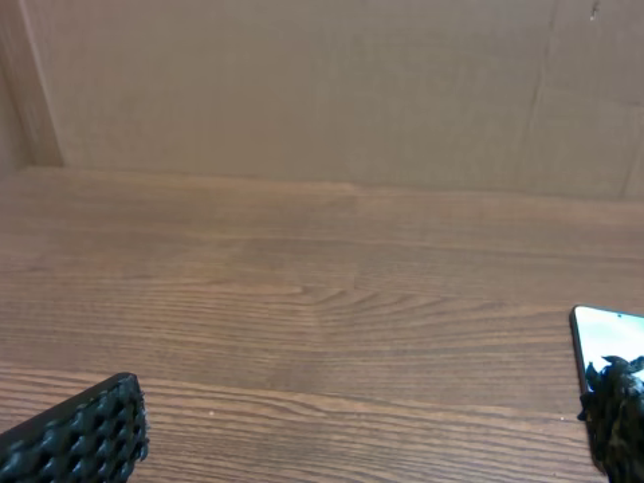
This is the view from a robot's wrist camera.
What's the camera's distance to point 521,38? Tell me briefly. Answer: The distance from the camera to point 521,38 is 50cm.
Compute the norm of the vector from point 521,38 to point 377,154. Tell me briefly. Answer: The distance separating point 521,38 and point 377,154 is roughly 22cm.
Find the depth of point 247,82. Answer in a sentence. Answer: Seen from the camera, point 247,82 lies at a depth of 58cm.
How far back from the lens is point 522,354? Answer in a sentence. Answer: As far as I can tell, point 522,354 is 33cm from the camera.
Please tell me the depth of point 108,342 as seen from the camera. Tell me briefly. Answer: The range from the camera to point 108,342 is 35cm.
By how much does the camera's distance to point 377,154 exceed its distance to point 588,307? Tell me briefly. Answer: Measured from the camera, point 377,154 sits behind point 588,307 by 23cm.
